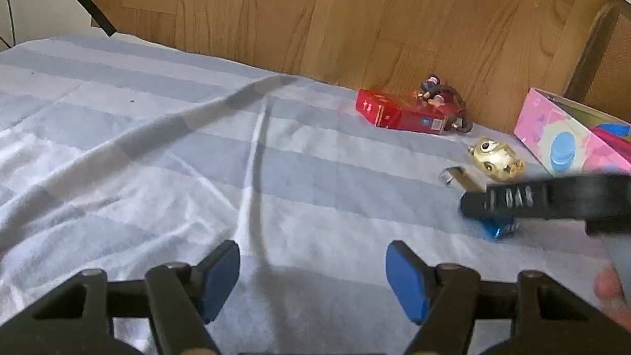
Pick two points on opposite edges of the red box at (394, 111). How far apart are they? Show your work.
Physical size ≈ 9.8 cm
Edges: (355, 105), (445, 121)
Size in pixels = √((445 − 355)² + (121 − 105)²) = 91 px
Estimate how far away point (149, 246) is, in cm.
16.8
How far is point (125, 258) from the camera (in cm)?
15.7
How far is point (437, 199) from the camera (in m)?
0.266
